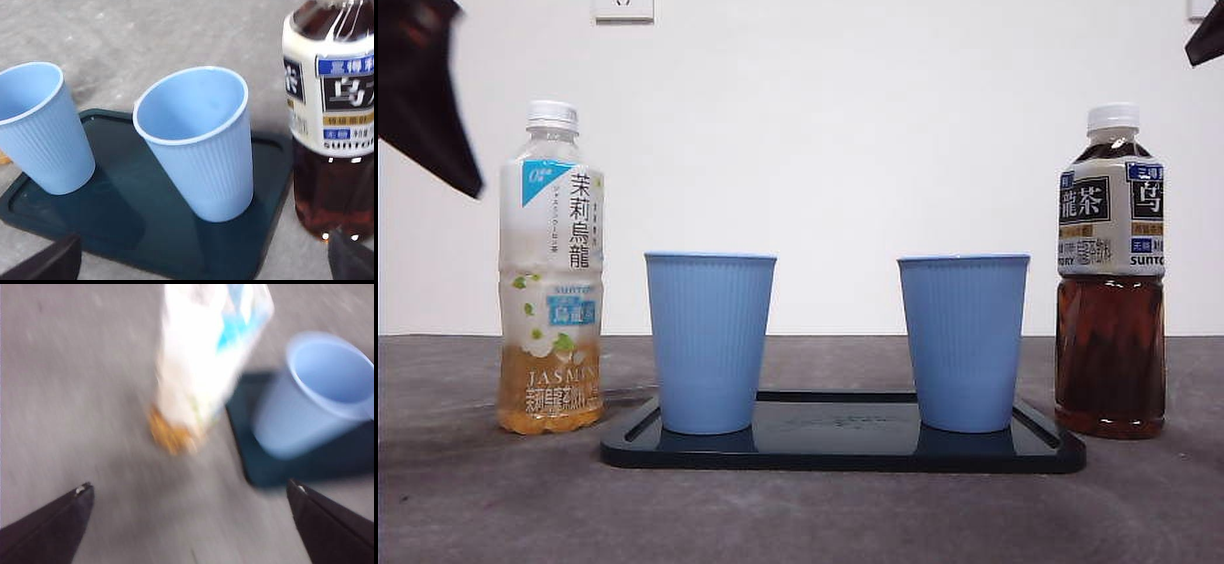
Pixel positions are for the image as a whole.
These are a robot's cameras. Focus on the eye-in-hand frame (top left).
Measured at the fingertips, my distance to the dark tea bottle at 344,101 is 4.9 inches.
